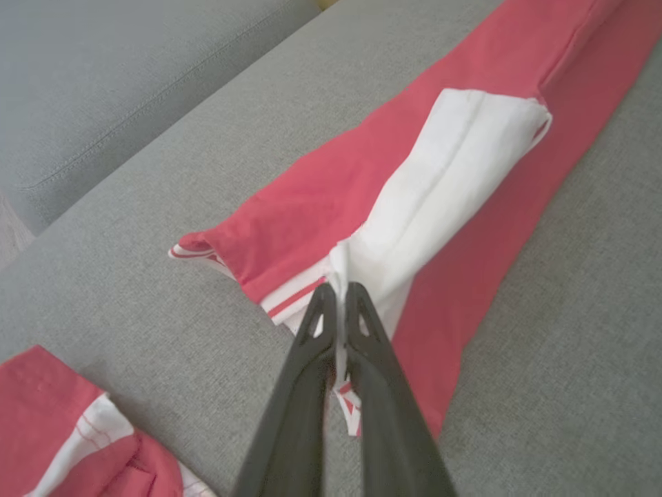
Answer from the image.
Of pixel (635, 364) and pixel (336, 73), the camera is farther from pixel (336, 73).
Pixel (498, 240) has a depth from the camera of 7.0 inches.
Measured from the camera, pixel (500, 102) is 5.2 inches away.
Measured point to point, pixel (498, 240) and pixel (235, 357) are 6.1 inches apart.
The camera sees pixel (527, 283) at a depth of 6.8 inches.
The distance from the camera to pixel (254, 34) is 20.1 inches.
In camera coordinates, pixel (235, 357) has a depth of 7.2 inches.
